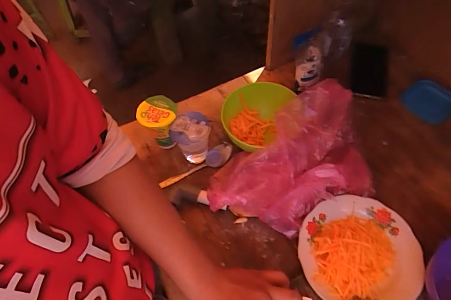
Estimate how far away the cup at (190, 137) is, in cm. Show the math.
Edges: (192, 111), (192, 163)
Real size ≈ 10.0 cm
Size in pixels = 163 - 111 = 52 px
Focal length ≈ 310 px
Distance from the camera = focal length * real size / size in pixels = 310 * 10.0 / 52 = 59.6 cm
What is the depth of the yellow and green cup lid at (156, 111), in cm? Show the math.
Edges: (136, 111), (176, 111)
Real size ≈ 7.4 cm
Size in pixels = 176 - 136 = 40 px
Distance from the camera = focal length * real size / size in pixels = 310 * 7.4 / 40 = 57.4 cm
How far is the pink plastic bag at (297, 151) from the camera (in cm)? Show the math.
Edges: (210, 209), (354, 133)
Real size ≈ 26.9 cm
Size in pixels = sqrt((354 - 210)^2 + (209 - 133)^2) = 163 px
Distance from the camera = focal length * real size / size in pixels = 310 * 26.9 / 163 = 51.2 cm
